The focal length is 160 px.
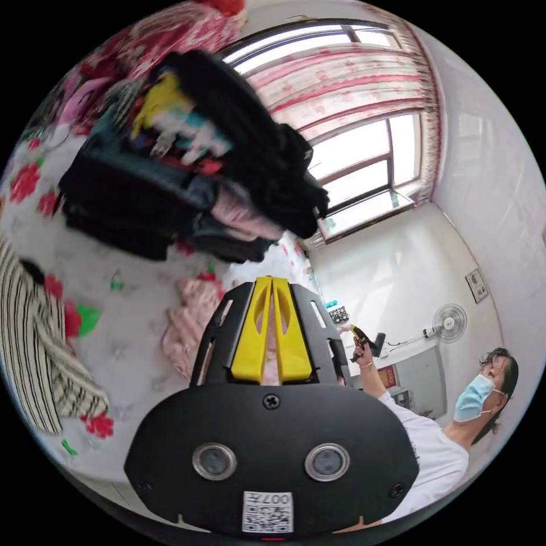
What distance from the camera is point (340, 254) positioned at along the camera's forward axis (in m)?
2.679

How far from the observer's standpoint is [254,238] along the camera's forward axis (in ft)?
2.116

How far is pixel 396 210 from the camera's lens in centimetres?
187.7

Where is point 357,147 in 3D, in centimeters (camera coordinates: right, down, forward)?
(111.9, -175.9, 156.3)

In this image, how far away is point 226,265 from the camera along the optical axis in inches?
30.11

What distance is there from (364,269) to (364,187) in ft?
4.644

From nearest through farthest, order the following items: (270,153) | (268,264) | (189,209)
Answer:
(270,153) < (189,209) < (268,264)

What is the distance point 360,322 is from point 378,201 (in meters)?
2.069

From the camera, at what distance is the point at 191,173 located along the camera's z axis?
0.282 metres

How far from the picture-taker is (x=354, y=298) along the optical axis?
7.808ft

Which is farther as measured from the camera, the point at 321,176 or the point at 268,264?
the point at 321,176

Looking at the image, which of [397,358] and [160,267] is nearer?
[160,267]

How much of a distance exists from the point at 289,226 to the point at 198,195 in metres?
0.315

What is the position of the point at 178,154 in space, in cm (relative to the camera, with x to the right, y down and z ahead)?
(-16.6, -21.1, 19.5)

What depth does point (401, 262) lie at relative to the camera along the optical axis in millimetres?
2115

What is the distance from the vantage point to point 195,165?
0.797 ft

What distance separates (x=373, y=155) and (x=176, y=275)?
278.8 cm

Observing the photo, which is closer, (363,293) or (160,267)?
(160,267)

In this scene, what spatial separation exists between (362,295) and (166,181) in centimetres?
268.2

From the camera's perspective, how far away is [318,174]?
6.477ft

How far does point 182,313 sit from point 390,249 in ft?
9.628

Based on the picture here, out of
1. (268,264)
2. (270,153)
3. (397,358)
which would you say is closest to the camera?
(270,153)

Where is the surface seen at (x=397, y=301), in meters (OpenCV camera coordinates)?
(1.875, 0.370, 2.011)
